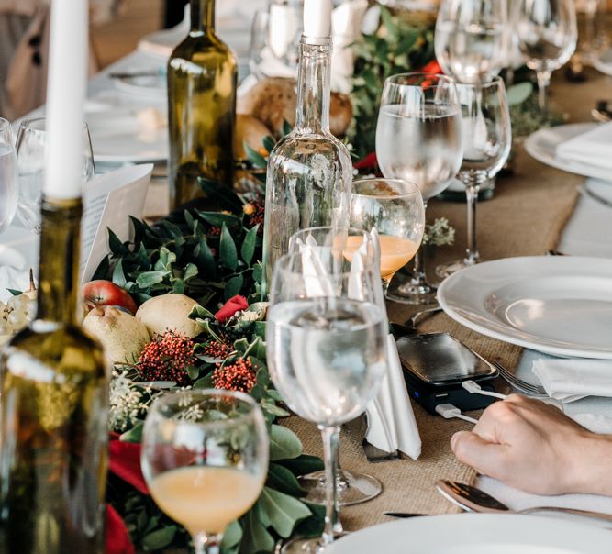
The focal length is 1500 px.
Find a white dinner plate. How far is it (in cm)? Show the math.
Location: (126, 138)
Endpoints: (87, 124), (167, 149)
Apparent size = √((167 - 87)² + (149 - 124)²) = 84 px
True size ≈ 11.2 cm
Distance from the camera = focal length · true size / apparent size = 1500 · 11.2 / 84 = 200.0 cm
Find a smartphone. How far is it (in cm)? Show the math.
Location: (443, 371)
Endpoints: (397, 349), (493, 399)
Apparent size = √((493 - 397)² + (399 - 349)²) = 108 px
True size ≈ 9.4 cm
Distance from the camera = focal length · true size / apparent size = 1500 · 9.4 / 108 = 130.6 cm
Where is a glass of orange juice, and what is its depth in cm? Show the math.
Location: (389, 219)
Endpoints: (377, 178), (403, 266)
Apparent size = √((403 - 377)² + (266 - 178)²) = 92 px
True size ≈ 8.6 cm
Distance from the camera = focal length · true size / apparent size = 1500 · 8.6 / 92 = 140.2 cm
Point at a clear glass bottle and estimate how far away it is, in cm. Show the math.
Location: (306, 161)
Endpoints: (264, 293), (325, 38)
Apparent size = √((325 - 264)² + (293 - 38)²) = 262 px
True size ≈ 23.8 cm
Distance from the camera = focal length · true size / apparent size = 1500 · 23.8 / 262 = 136.3 cm
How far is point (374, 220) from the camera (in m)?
1.412
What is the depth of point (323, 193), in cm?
136.7
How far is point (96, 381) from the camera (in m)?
0.975
